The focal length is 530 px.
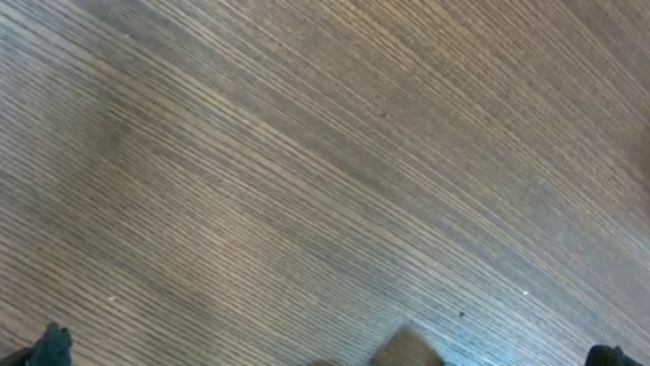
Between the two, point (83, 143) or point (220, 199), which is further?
point (220, 199)

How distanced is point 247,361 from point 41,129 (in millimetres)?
137

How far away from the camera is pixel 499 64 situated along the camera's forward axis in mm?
274

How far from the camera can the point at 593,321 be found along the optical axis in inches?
12.49

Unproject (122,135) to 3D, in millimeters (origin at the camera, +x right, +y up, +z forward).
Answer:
(-85, 20, 219)

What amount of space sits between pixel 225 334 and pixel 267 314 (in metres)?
0.021

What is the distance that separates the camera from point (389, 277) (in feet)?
0.878

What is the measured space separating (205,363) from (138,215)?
76 mm

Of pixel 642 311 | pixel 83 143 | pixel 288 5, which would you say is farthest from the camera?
pixel 642 311

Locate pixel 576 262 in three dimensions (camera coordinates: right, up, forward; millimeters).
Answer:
(146, -46, 307)

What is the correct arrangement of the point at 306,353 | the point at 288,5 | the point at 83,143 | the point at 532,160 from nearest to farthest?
1. the point at 83,143
2. the point at 288,5
3. the point at 306,353
4. the point at 532,160

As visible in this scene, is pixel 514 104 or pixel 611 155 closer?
pixel 514 104

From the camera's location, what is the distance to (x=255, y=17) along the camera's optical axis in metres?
0.231

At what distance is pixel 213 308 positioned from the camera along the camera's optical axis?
0.787 feet

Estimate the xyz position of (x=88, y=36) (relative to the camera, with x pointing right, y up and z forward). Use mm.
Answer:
(-95, 59, 210)

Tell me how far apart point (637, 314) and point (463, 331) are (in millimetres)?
127

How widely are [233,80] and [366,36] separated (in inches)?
2.61

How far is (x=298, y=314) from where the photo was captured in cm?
25.4

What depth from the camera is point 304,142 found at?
0.803 feet

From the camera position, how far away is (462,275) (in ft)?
0.925

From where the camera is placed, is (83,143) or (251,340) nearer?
(83,143)

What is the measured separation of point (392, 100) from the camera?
25.6 cm

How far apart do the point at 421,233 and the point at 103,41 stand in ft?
0.566
